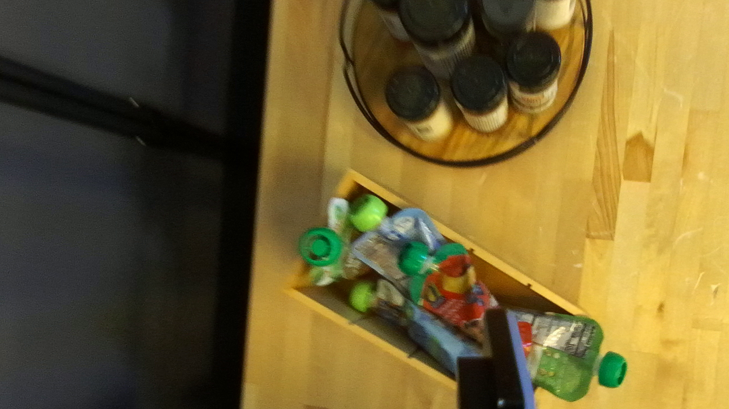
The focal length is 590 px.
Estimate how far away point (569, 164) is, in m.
0.603
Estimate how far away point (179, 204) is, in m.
0.772
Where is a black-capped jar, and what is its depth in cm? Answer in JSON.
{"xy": [436, 12], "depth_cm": 46.0}
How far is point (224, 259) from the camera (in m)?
0.881
